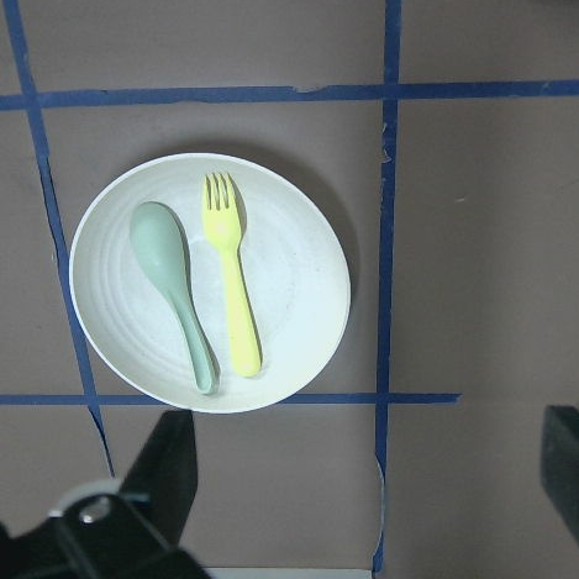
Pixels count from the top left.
Measured along the approach axis, the fingertips are short of the fork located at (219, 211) by 245mm.
To be in line with the fork, the fingertips should slide 90mm to the left.
Compared with the jaws, the plate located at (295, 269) is off to the left.
Relative to where the jaws point in the wrist view, the fork is 36mm up.
